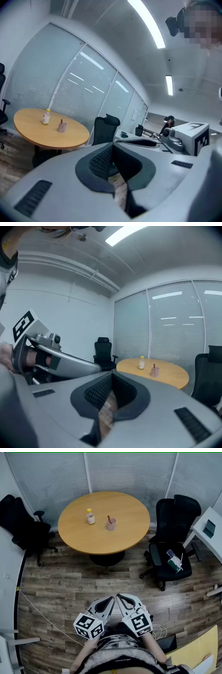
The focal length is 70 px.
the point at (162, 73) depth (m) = 2.14
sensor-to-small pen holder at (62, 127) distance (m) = 0.61
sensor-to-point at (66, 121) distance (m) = 0.99
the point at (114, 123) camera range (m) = 1.13
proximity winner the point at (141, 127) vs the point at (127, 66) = point at (127, 66)
